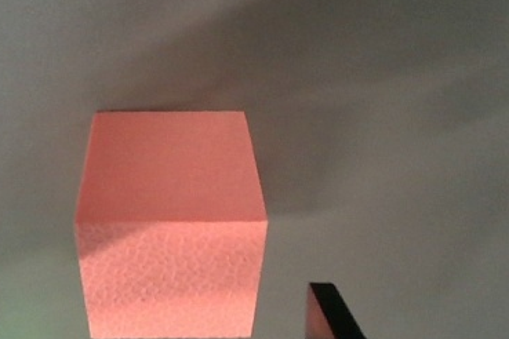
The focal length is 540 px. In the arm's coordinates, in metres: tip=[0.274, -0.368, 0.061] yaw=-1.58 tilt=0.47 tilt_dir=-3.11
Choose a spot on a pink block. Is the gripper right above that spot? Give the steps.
Pink block: at (171, 223)
Spot straight below the gripper: (150, 280)
Offset right in the picture ~ 0.008 m
Offset up in the picture ~ 0.024 m
Picture right, in the arm's axes = (cos(yaw), sin(yaw)) = (cos(-1.58), sin(-1.58)) = (-0.009, -1.000)
Picture up, in the arm's axes = (-sin(yaw), cos(yaw)) = (1.000, -0.009)
Move = offset right * picture right + offset up * picture up = 0.008 * (-0.009, -1.000) + 0.024 * (1.000, -0.009) = (0.024, -0.008) m
Goal = tip + move = (0.274, -0.368) + (0.024, -0.008) = (0.298, -0.376) m
Length of the move = sqrt(0.024**2 + (-0.008)**2) = 0.025 m
Lined up (within 0.02 m)? 0.025 >= 0.02, so no
